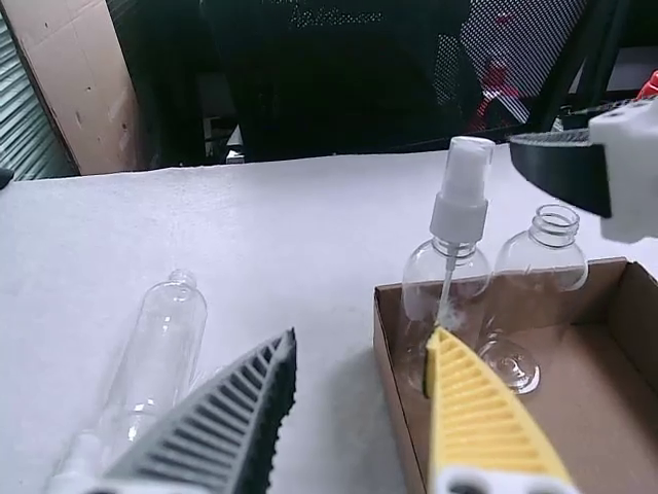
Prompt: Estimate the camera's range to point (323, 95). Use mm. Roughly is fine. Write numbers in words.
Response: Five hundred ninety-three millimetres

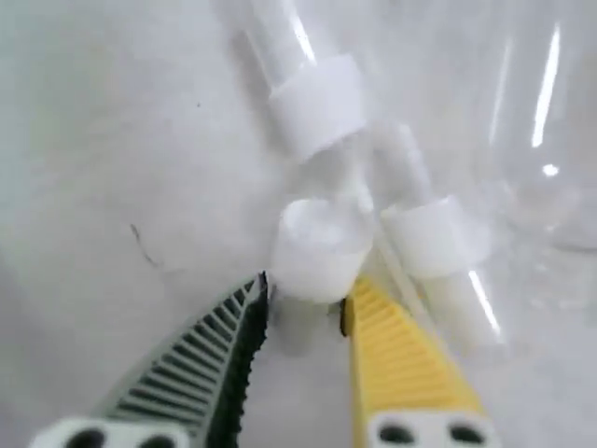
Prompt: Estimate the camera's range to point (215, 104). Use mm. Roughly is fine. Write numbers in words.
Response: One hundred twenty-two millimetres

